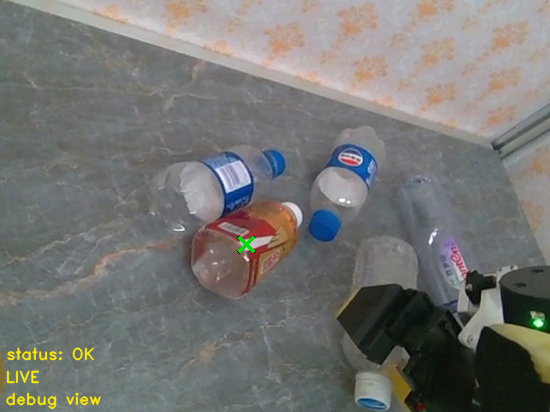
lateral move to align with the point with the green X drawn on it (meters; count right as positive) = +0.01
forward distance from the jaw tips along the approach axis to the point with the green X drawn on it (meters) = 0.26
